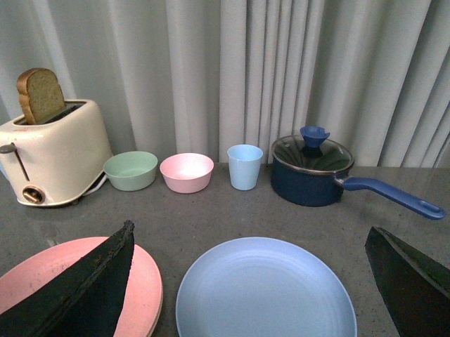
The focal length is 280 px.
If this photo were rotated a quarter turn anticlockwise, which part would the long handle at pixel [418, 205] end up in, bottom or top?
Top.
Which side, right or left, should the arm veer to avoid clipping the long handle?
Left.
